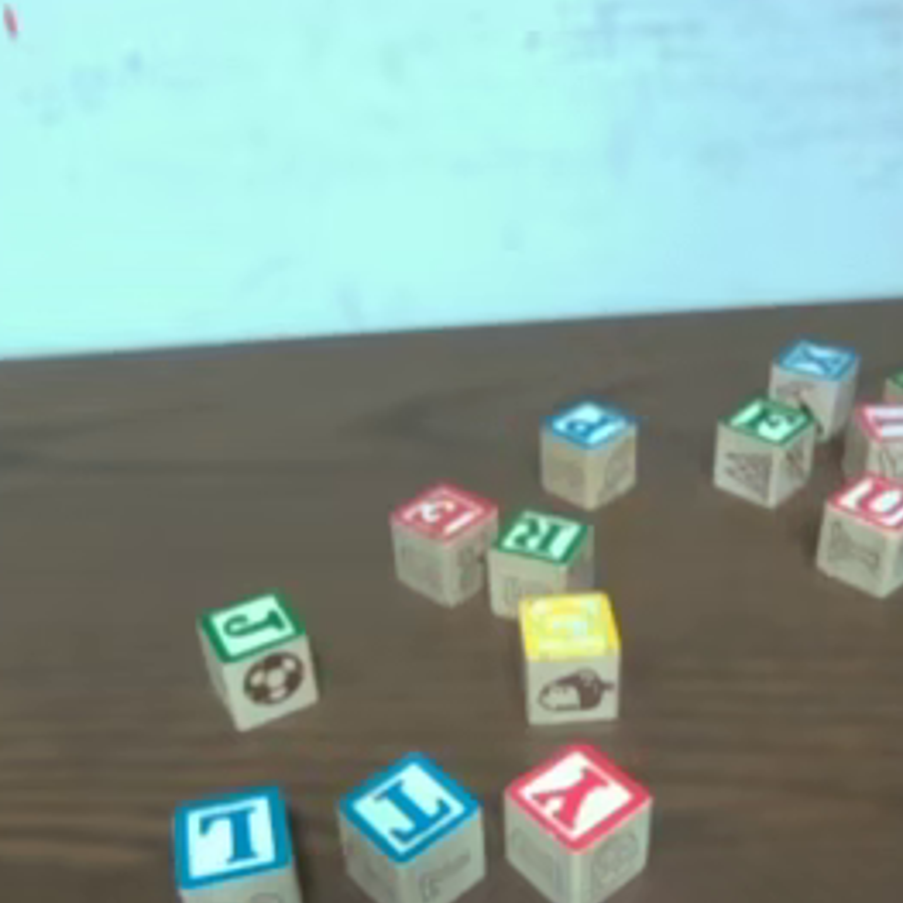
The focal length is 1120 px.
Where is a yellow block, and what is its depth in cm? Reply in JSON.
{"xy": [568, 630], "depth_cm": 36.3}
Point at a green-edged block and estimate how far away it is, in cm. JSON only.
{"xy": [248, 626], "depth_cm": 37.3}
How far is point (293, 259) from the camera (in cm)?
59.0
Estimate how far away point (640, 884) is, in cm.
32.1
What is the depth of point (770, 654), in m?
0.39
